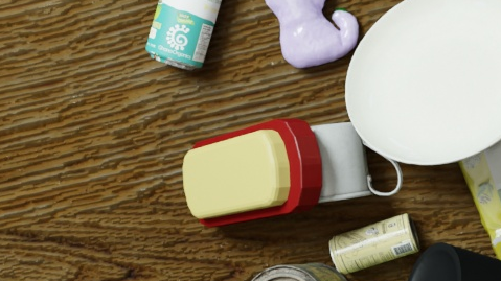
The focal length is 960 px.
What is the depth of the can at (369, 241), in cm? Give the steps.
Edges: (331, 258), (414, 231)
True span ~ 8.3 cm
Span in pixels = sqrt((414 - 331)**2 + (258 - 231)**2) = 87 px
Depth = focal length * true span / span in pixels = 960 * 8.3 / 87 = 91.6 cm
